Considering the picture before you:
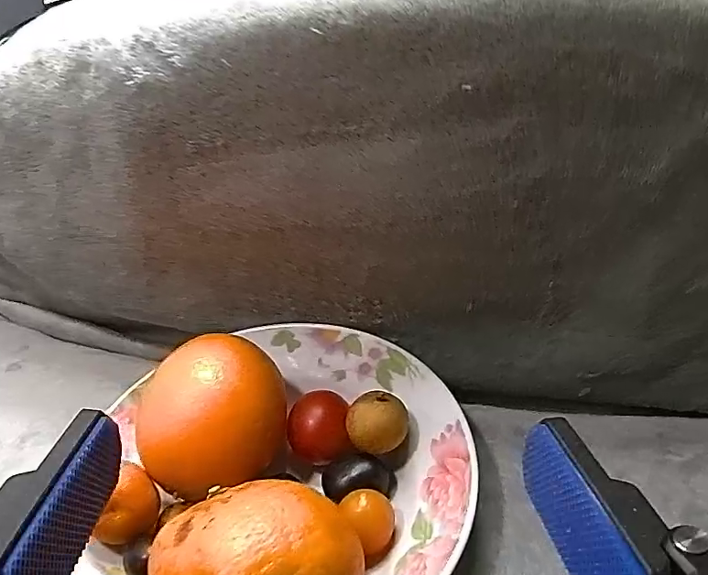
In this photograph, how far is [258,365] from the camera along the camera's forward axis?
234 millimetres

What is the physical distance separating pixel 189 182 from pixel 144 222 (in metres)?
0.038

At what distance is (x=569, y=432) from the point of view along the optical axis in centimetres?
10.8

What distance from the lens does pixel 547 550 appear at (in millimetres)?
203

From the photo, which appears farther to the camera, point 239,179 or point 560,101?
point 239,179

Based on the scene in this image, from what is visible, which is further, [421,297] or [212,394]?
[421,297]

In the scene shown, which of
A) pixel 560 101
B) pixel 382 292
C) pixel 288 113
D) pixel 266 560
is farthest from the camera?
pixel 382 292

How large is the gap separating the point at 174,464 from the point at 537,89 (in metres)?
0.196

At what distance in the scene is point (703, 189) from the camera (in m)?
0.175

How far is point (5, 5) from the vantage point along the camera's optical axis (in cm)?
34.2

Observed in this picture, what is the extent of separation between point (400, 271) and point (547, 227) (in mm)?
66

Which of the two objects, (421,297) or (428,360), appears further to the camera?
(428,360)

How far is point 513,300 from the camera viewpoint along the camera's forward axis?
0.772 feet

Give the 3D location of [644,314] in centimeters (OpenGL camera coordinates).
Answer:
(12.3, -1.2, -21.6)

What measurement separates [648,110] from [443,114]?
0.073 meters

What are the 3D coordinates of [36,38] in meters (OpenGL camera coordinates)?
(-0.163, 0.129, -0.238)

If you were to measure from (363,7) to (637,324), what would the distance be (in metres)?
0.168

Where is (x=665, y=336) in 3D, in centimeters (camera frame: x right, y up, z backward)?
(13.5, -2.2, -21.8)

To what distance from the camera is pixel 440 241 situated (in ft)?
0.738

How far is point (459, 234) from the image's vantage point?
0.723 feet

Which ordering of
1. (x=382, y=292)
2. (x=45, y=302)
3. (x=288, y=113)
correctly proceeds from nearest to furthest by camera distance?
(x=288, y=113)
(x=382, y=292)
(x=45, y=302)

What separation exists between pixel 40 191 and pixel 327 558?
0.239 m

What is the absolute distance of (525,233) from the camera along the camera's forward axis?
0.213 meters
